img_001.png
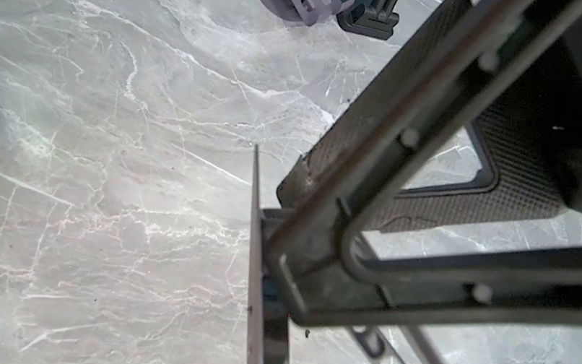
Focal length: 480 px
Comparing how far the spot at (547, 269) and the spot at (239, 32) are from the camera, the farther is the spot at (239, 32).
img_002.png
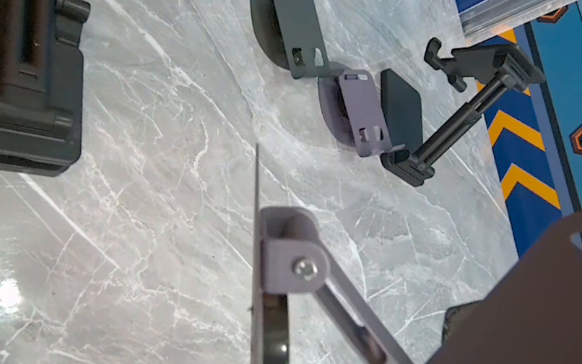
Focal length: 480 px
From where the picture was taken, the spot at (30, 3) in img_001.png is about 29.9 cm away.
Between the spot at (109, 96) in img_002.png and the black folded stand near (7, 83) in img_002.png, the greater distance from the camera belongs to the spot at (109, 96) in img_002.png.
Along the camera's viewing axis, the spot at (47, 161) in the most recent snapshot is 23.8 cm out.
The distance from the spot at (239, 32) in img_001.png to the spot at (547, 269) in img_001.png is 34.5 cm.
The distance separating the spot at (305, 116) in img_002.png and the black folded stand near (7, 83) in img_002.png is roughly 25.8 cm.
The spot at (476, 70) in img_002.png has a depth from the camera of 49.0 cm.
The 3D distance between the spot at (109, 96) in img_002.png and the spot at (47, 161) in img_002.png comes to 7.1 cm.
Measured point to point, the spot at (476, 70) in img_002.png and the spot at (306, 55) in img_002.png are 18.2 cm apart.
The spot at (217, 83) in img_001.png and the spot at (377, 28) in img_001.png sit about 19.9 cm from each other.
